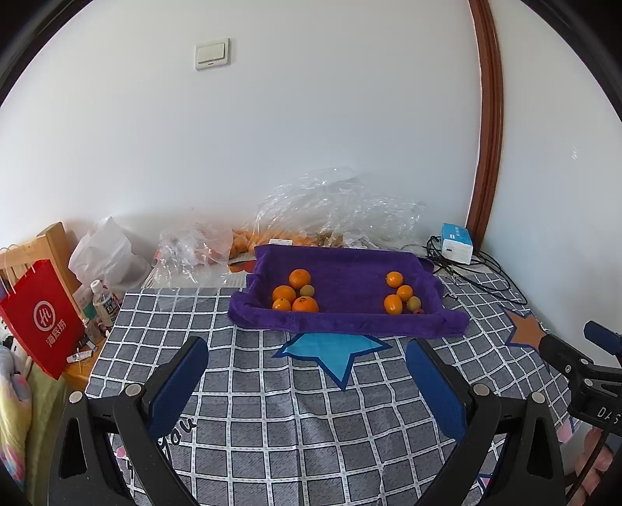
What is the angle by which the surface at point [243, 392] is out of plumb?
90°
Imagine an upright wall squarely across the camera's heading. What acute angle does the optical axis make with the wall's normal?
30°
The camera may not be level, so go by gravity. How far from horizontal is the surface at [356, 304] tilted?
1°
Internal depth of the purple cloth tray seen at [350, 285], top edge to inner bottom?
0.035 m
